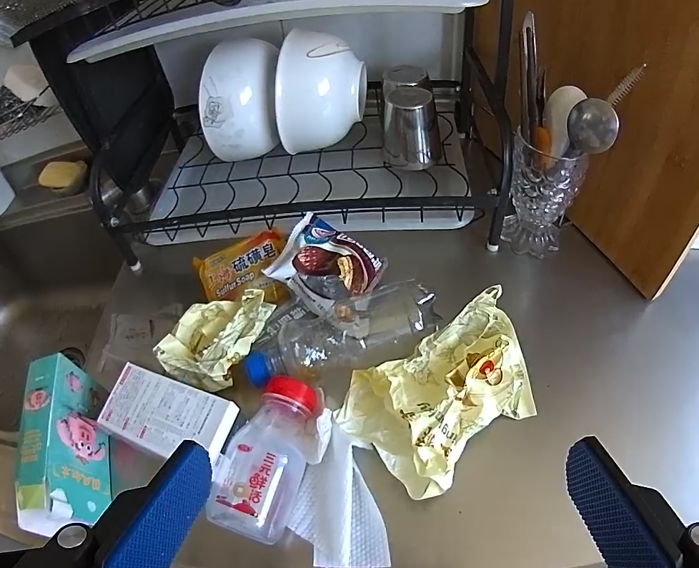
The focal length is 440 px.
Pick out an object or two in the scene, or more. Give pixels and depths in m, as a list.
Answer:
- crumpled yellow wrapper (444, 403): 0.278 m
- tissue (343, 513): 0.287 m
- red-capped bottle (261, 461): 0.272 m

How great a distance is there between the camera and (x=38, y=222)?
2.058 ft

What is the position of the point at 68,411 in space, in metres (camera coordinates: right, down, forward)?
(-0.238, 0.100, 0.302)

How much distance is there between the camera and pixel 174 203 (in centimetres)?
48.0

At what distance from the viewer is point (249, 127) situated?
442 mm

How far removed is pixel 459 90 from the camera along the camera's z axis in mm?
520

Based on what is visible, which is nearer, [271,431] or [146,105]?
[271,431]

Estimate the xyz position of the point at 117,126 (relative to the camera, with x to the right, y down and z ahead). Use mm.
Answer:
(-267, -184, 433)

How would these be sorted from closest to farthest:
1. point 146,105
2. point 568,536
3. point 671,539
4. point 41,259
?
1. point 671,539
2. point 568,536
3. point 146,105
4. point 41,259

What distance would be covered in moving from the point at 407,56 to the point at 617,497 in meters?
0.566

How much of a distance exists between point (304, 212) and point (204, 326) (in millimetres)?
134

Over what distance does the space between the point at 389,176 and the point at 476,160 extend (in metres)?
0.148

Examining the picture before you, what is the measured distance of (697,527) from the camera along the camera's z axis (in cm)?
5.5

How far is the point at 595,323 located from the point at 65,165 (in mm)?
786

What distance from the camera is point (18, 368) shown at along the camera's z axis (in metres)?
0.686

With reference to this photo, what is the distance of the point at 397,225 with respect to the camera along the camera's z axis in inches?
17.06

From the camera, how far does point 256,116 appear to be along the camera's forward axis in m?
0.436

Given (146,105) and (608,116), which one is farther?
(146,105)
